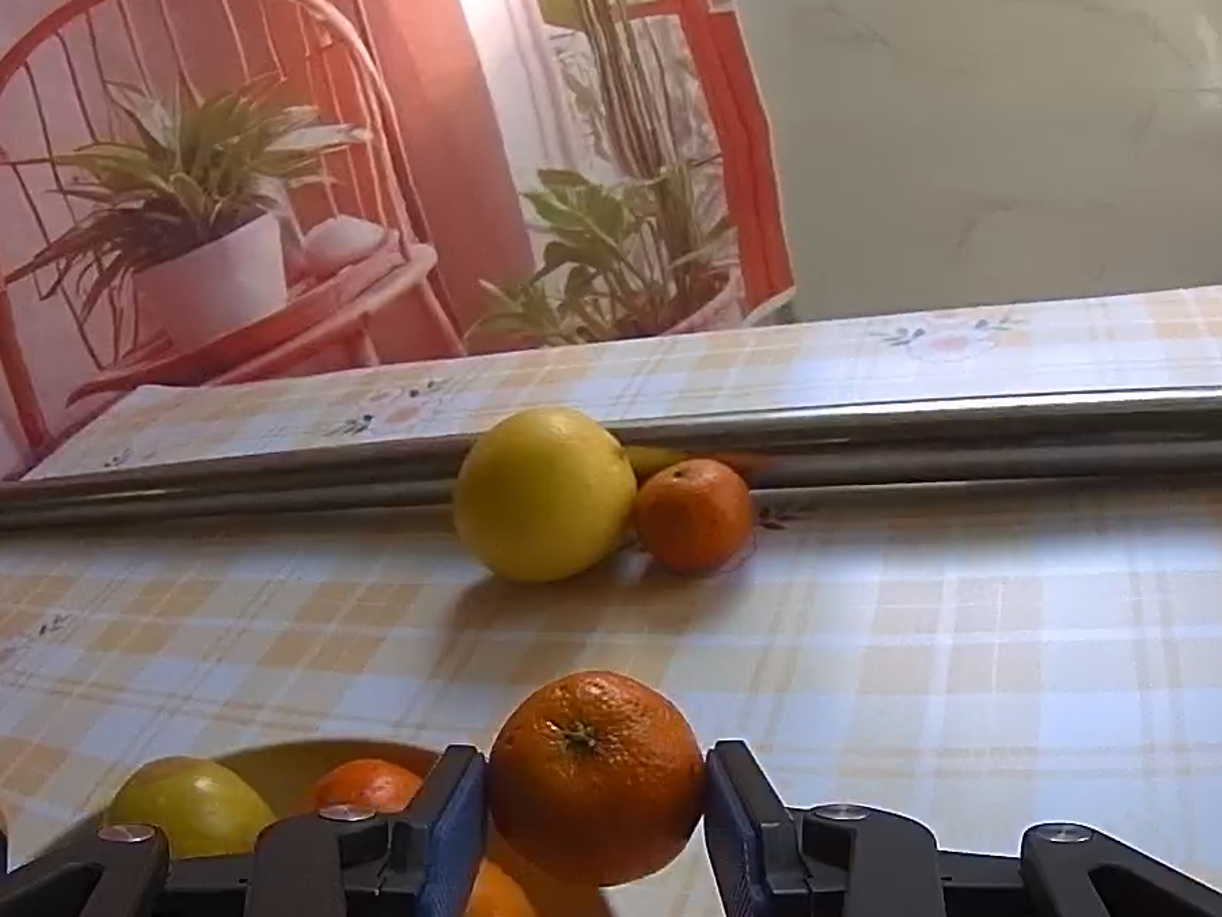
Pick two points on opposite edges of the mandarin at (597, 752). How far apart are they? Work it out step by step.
Actual span ≈ 3.1 cm
Edge pixels: (597, 670), (597, 889)
Span in the image = 889 − 670 = 219 px
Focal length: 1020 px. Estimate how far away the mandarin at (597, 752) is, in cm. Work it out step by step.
Depth = focal length × actual span / span in the image = 1020 × 3.1 / 219 = 14.4 cm
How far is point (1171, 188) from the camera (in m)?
1.176
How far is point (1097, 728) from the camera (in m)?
0.224
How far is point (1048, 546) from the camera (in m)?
0.287
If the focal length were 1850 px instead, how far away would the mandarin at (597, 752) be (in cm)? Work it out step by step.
Depth = focal length × actual span / span in the image = 1850 × 3.1 / 219 = 26.2 cm
